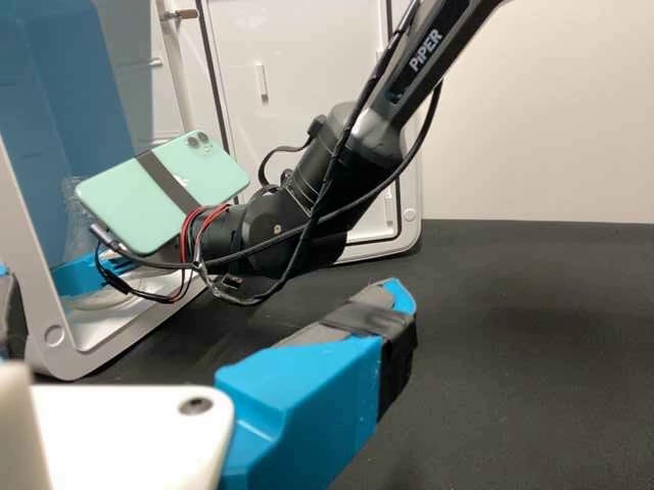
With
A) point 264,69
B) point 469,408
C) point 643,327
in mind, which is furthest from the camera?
point 264,69

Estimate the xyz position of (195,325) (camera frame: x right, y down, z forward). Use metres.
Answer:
(-0.140, 0.085, 0.497)

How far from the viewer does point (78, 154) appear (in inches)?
22.89

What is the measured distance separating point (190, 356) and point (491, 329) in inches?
11.27

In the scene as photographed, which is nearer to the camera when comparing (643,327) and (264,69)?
(643,327)

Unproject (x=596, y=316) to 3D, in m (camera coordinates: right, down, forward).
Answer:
(0.253, 0.066, 0.432)

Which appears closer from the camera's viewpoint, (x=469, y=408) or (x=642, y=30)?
(x=469, y=408)

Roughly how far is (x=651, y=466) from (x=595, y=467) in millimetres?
33

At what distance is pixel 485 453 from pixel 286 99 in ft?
1.340

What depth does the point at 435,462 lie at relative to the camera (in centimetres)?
29.8

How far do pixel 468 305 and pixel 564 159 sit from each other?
30.8 cm

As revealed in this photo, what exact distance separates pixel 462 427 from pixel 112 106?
0.503 metres

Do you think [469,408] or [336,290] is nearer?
[469,408]

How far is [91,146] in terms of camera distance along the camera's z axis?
572 mm

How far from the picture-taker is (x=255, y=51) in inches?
20.04

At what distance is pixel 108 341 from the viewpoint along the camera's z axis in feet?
1.443

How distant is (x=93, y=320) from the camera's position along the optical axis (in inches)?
18.49

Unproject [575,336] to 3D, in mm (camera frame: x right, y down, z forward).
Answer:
(221, 79, 408)

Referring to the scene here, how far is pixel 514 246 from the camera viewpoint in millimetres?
600

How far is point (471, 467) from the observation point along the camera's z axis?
293 mm

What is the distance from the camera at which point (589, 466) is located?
0.934ft

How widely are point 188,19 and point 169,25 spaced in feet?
0.070

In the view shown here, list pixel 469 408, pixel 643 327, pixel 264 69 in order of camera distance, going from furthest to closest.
pixel 264 69 → pixel 643 327 → pixel 469 408
